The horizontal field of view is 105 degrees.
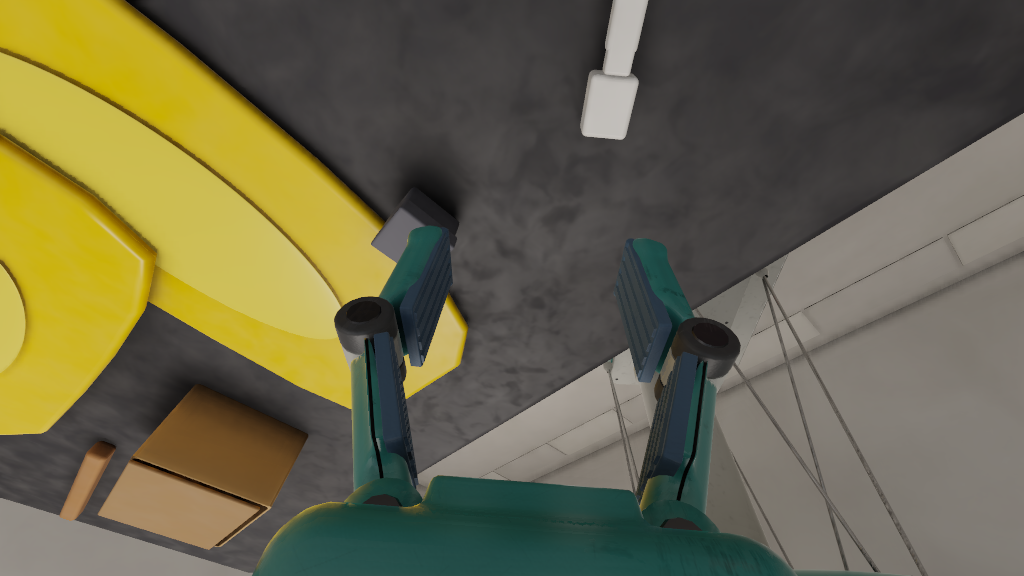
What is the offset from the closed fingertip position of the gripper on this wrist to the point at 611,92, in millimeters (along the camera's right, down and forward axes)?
(47, -103, 78)

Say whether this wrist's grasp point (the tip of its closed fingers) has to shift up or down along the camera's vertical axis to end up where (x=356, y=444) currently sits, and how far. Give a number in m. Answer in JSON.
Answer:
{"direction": "down", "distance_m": 0.036}

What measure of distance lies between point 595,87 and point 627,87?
0.017 metres

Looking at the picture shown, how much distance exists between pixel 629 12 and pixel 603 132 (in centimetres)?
5.7

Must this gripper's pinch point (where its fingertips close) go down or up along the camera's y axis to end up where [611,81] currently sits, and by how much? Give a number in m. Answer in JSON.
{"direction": "up", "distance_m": 0.108}

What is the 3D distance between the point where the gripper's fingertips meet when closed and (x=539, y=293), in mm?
207

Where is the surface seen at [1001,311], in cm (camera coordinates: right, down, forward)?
(131.4, 6.3, 105.5)

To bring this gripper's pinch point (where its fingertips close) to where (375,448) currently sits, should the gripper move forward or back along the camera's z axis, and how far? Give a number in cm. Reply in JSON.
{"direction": "back", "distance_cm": 5.9}

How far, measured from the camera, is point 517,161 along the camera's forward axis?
0.273 metres

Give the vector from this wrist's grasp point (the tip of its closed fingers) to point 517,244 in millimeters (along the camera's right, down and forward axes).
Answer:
(-3, -31, 178)

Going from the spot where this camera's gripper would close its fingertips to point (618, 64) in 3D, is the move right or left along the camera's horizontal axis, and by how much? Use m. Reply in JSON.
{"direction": "right", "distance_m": 0.048}

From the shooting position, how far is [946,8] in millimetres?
209

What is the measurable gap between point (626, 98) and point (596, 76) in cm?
2.0

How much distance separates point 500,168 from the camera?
277 mm

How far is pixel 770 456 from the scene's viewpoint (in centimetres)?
126.8

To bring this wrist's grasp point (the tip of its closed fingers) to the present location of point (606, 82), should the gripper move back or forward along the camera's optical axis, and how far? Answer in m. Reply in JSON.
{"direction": "forward", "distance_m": 0.075}

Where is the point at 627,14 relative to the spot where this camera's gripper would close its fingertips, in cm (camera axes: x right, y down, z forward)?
(4.9, -13.1, 5.6)

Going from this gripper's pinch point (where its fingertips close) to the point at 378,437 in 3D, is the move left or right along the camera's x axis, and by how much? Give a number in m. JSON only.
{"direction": "left", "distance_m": 0.033}

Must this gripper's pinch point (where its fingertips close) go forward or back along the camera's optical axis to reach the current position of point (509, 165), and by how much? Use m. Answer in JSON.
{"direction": "forward", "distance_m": 0.139}

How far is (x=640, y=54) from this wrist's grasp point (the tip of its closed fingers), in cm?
17.7
